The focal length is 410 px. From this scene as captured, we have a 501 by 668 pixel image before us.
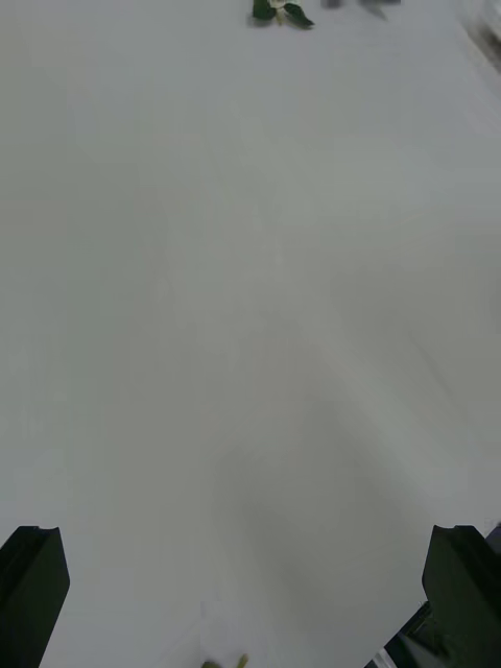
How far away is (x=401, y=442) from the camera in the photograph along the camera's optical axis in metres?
0.378

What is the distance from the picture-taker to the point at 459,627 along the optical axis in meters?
0.087

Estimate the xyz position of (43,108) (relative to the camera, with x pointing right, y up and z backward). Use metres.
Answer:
(-0.201, 0.222, -0.396)

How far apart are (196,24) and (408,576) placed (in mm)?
627

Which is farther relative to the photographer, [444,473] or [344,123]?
[344,123]

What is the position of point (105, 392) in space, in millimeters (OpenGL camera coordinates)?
(-113, -47, -326)

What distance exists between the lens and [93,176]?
386 mm

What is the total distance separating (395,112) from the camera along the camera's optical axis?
527mm

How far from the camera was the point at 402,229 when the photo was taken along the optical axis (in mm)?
464

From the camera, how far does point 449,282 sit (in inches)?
17.96

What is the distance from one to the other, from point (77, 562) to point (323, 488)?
0.195 metres

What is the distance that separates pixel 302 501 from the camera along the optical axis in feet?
1.106

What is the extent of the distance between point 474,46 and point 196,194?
550mm

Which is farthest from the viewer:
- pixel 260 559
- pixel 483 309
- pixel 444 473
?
pixel 483 309

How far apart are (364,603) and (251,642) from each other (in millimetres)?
96

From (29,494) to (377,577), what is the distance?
27.9cm

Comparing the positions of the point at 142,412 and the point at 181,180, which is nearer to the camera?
the point at 142,412

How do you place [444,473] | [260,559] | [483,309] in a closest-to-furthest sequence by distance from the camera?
[260,559] → [444,473] → [483,309]

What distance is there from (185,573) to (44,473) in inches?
4.99

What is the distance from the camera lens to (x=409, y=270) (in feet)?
1.464

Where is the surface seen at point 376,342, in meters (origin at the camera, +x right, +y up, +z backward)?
(0.126, -0.009, -0.405)

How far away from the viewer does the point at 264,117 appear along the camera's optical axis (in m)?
0.466
